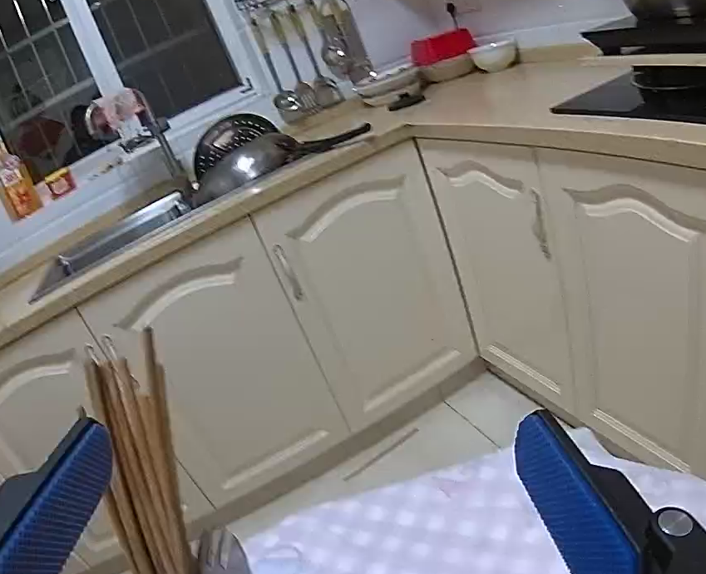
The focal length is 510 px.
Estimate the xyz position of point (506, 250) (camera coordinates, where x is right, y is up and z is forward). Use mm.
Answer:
(335, 78, 1090)

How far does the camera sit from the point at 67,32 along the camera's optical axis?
132.6 centimetres

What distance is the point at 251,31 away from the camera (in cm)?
149.4

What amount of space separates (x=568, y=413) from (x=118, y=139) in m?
1.540

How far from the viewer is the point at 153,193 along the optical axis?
1509 mm

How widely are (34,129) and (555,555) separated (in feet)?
5.674

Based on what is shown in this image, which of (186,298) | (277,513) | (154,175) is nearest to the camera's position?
(186,298)

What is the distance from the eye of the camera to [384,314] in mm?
1299

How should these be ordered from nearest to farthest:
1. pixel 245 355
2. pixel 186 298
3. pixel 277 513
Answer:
pixel 186 298 → pixel 245 355 → pixel 277 513

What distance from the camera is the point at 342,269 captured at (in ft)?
3.978

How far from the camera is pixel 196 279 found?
1.073 m

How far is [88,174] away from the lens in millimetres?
1456

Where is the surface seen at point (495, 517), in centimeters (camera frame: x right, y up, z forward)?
(10.0, -15.9, 32.1)

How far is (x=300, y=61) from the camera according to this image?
5.184ft

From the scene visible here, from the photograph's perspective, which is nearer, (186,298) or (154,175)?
(186,298)

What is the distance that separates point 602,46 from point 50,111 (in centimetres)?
155.3

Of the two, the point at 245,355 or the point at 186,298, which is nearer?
the point at 186,298

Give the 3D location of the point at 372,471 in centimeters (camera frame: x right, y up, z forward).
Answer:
(5.9, -50.0, 133.8)

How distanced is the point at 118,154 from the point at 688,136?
1.525 meters

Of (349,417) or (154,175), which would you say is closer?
(349,417)

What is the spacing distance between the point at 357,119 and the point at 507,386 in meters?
0.881

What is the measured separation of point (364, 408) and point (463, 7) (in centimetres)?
133.5

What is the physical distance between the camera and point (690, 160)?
1.787ft
